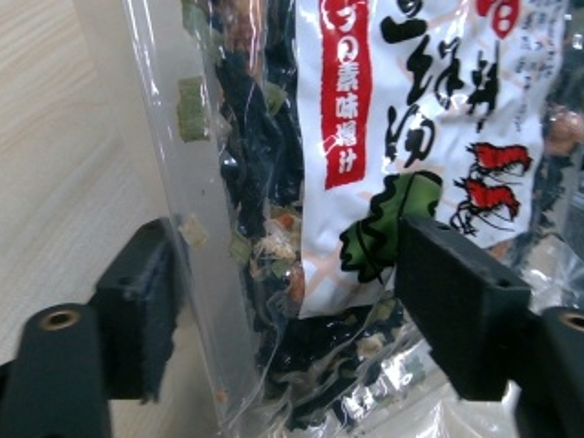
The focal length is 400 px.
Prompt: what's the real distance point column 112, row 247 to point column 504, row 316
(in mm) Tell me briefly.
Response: Straight line: 130 mm.

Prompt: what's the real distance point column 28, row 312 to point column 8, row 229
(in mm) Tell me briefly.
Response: Straight line: 34 mm.

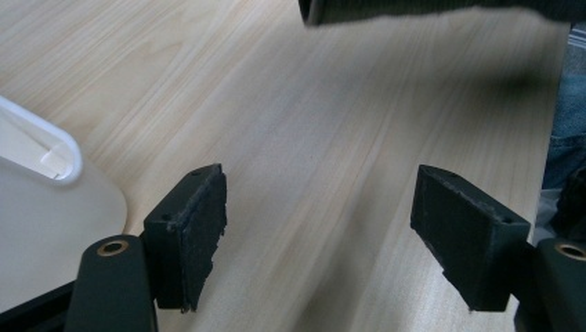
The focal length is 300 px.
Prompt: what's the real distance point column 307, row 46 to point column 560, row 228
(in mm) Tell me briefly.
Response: Straight line: 233 mm.

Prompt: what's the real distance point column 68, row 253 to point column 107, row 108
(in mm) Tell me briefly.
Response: Straight line: 96 mm.

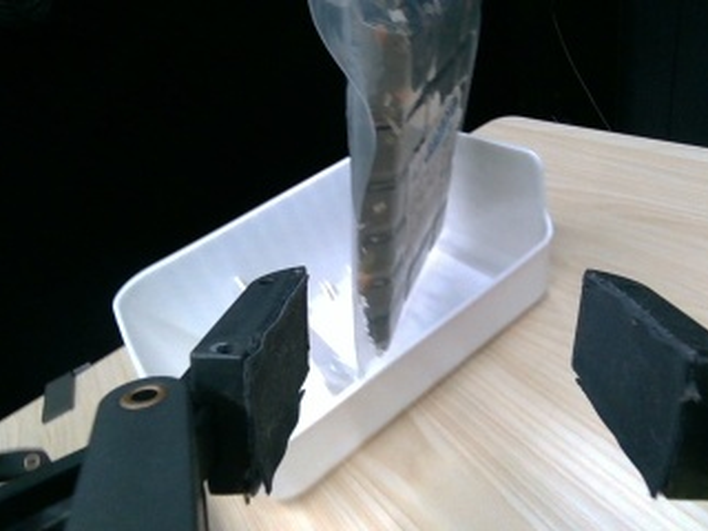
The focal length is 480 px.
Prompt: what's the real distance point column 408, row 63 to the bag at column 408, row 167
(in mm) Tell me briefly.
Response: Straight line: 44 mm.

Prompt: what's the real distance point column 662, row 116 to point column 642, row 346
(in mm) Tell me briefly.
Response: Straight line: 1334 mm.

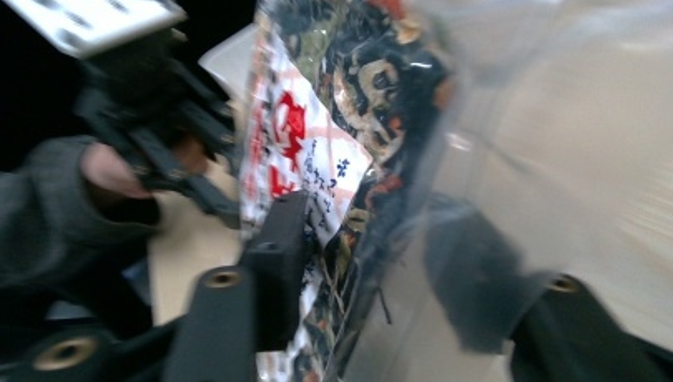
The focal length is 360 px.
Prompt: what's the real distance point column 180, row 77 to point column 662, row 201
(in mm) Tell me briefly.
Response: Straight line: 281 mm.

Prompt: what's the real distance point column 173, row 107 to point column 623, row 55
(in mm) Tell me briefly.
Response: Straight line: 311 mm.

